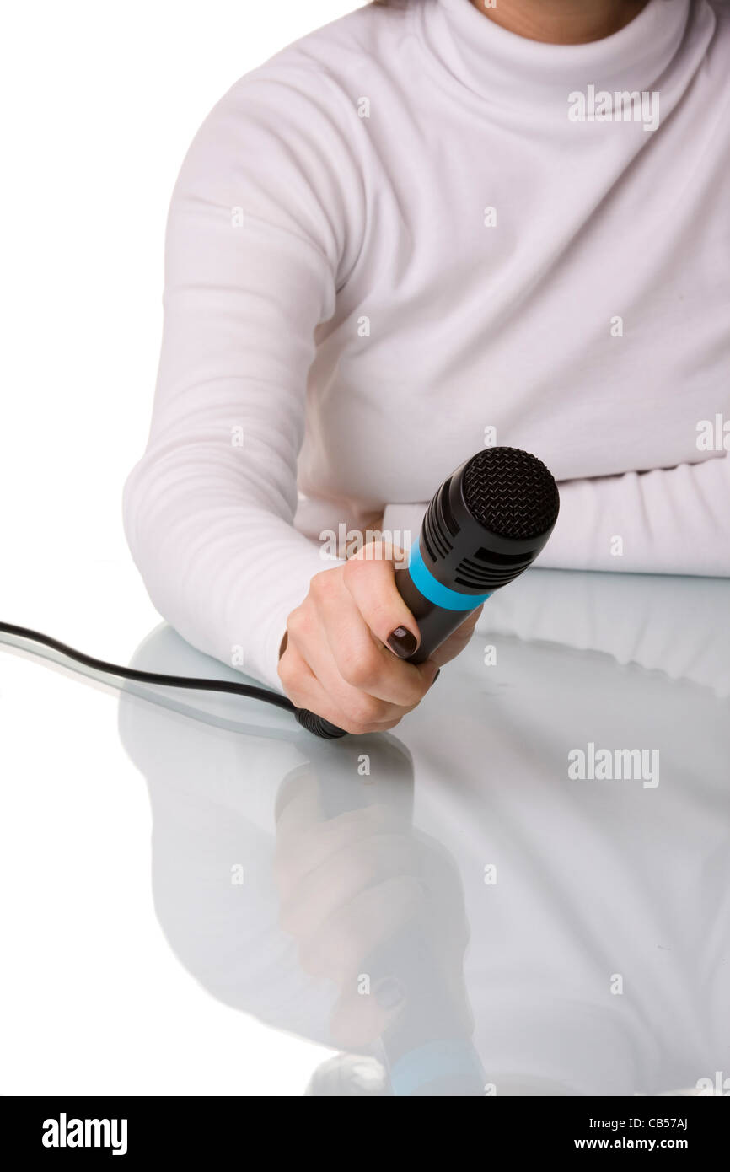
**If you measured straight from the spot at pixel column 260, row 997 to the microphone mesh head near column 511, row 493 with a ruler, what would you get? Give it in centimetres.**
approx. 27.6 cm

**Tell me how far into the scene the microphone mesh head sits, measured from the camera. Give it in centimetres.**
approx. 85.2 cm

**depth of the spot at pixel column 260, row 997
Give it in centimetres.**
approx. 88.1 cm

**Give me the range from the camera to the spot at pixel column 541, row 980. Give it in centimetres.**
approx. 89.6 cm

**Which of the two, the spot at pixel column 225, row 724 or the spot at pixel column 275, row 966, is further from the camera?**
the spot at pixel column 225, row 724

